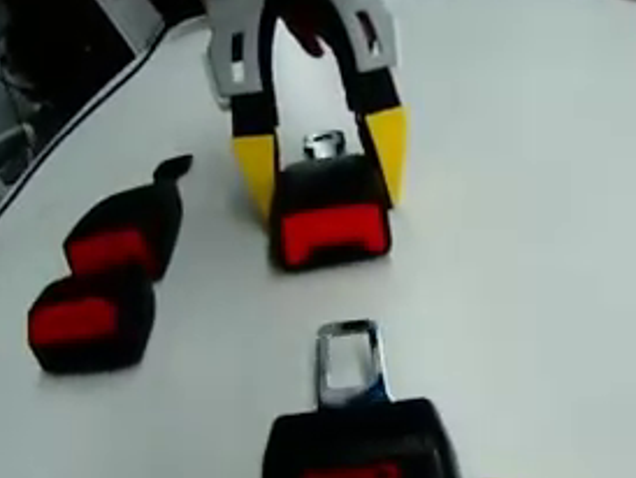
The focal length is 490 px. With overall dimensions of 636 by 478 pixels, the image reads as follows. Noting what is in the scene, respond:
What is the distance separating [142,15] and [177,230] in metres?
1.217

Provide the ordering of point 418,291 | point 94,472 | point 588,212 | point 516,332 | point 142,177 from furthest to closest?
point 142,177
point 588,212
point 418,291
point 516,332
point 94,472

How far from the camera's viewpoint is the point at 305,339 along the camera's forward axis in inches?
7.32

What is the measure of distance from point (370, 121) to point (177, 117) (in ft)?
0.988

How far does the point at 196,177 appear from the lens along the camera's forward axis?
334 millimetres

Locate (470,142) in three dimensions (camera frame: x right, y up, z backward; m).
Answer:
(0.100, 0.065, -0.310)

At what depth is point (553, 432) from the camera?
130mm

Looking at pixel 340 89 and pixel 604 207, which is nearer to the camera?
pixel 604 207

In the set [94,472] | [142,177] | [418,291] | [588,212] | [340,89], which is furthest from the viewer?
[340,89]

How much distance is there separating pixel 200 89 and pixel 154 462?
1.615ft

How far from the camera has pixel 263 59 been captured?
24.0 centimetres

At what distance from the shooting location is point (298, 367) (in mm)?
174

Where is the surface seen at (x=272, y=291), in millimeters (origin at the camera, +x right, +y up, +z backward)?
(-20, -23, -214)

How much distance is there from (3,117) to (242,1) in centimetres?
192.8

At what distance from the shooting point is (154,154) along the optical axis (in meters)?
0.397

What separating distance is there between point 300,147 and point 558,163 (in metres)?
0.176

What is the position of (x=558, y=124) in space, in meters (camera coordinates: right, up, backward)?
(0.174, 0.087, -0.322)

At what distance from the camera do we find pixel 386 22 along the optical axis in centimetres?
22.8

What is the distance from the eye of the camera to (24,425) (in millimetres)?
167

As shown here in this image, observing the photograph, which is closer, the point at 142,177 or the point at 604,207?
the point at 604,207

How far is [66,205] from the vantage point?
1.133 feet

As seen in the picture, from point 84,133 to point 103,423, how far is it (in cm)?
44.0

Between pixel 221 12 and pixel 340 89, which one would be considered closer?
pixel 221 12
